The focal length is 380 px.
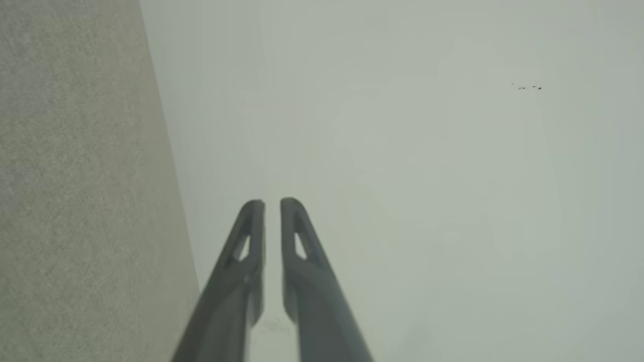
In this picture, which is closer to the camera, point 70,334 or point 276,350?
point 70,334

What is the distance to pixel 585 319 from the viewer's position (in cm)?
86.7

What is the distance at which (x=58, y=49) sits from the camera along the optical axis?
0.192 meters

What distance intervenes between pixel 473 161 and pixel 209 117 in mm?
453

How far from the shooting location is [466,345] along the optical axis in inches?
36.63

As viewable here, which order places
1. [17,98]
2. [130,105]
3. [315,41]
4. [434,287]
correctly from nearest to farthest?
[17,98]
[130,105]
[315,41]
[434,287]

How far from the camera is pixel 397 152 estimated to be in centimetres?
64.8

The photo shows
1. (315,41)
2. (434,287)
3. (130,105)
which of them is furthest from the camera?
(434,287)

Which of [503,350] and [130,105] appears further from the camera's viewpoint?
[503,350]

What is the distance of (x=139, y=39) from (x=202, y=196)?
0.398 metres

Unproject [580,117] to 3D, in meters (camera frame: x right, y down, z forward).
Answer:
(0.415, -0.102, 0.629)

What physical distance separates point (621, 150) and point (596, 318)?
424 millimetres

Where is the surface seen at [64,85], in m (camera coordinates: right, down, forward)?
(-0.145, -0.054, 0.196)

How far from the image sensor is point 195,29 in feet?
1.670

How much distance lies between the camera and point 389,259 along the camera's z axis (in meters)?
0.795

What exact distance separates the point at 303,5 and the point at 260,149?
0.762ft

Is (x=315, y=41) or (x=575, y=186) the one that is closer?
(x=315, y=41)

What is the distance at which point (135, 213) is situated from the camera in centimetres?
28.9

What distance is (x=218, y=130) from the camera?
0.599 metres

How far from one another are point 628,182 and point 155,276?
2.630 ft

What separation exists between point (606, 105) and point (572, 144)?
3.03 inches

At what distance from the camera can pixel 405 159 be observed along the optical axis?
65.8 centimetres

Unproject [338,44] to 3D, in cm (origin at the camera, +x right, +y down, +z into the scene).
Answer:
(2.2, -19.5, 53.8)
